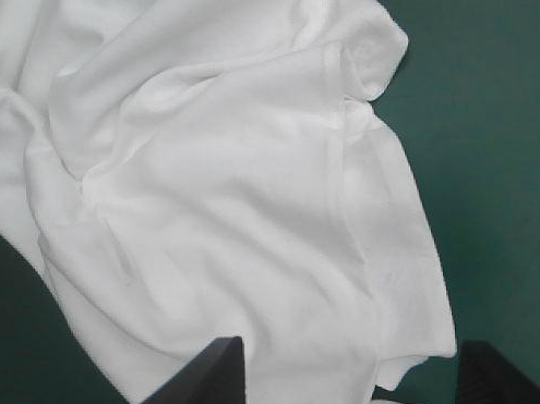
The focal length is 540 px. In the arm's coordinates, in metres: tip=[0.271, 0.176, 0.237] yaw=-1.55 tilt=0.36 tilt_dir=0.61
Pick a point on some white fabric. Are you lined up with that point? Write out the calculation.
White fabric: at (204, 180)
Where the gripper would land: (404, 285)
Error right in the image ≈ -0.100 m
Error up in the image ≈ 0.048 m
Image right, in the arm's axes = (cos(yaw), sin(yaw)) = (cos(-1.55), sin(-1.55)) = (0.021, -1.000)
Image up, in the arm's axes = (-sin(yaw), cos(yaw)) = (1.000, 0.021)
Move = error right × image right + error up × image up = -0.100 × (0.021, -1.000) + 0.048 × (1.000, 0.021) = (0.046, 0.101) m
New position = tip + move = (0.271, 0.176) + (0.046, 0.101) = (0.317, 0.277) m
Length of the move = √(0.046² + 0.101²) = 0.111 m
Lined up (within 0.02 m)? 0.111 ≥ 0.02, so no
